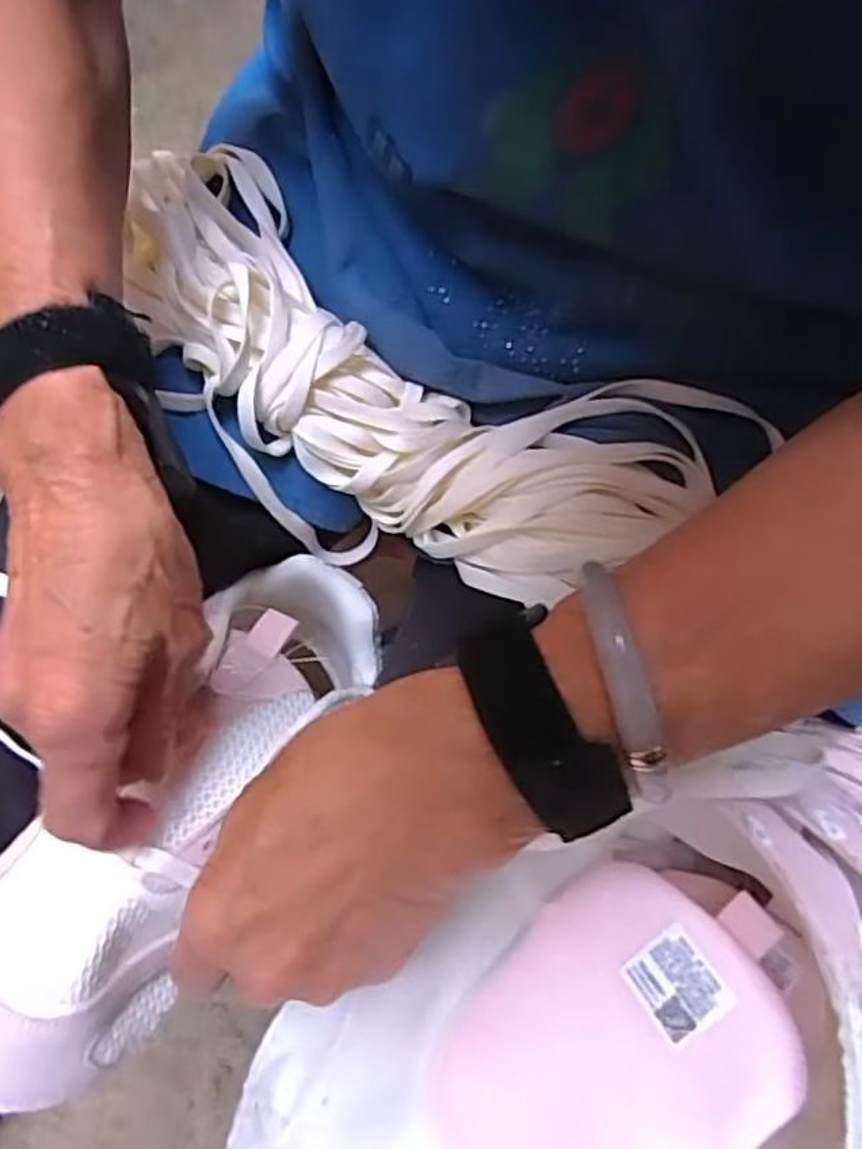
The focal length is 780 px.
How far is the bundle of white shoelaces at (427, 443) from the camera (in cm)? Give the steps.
Edge pixels: (130, 187), (716, 492)
True size ≈ 29.7 cm
Size in the image = sqrt((716 - 130)^2 + (492 - 187)^2) = 661 px
Depth = focal length * true size / size in the image = 780 * 29.7 / 661 = 35.0 cm
